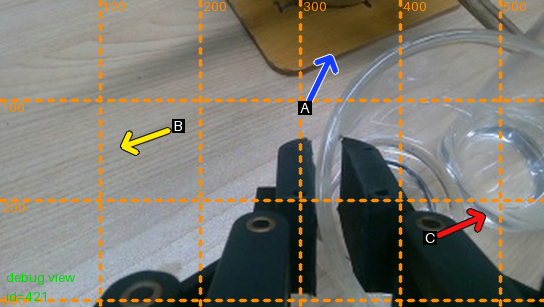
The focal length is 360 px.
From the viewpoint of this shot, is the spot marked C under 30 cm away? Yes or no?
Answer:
yes
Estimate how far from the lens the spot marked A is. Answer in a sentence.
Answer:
The camera depth at the spot marked A is 19 cm.
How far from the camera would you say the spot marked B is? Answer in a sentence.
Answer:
Measured from the camera, the spot marked B is 16 cm away.
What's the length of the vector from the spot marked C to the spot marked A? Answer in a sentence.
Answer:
A straight line from the spot marked C to the spot marked A would be 11 cm long.
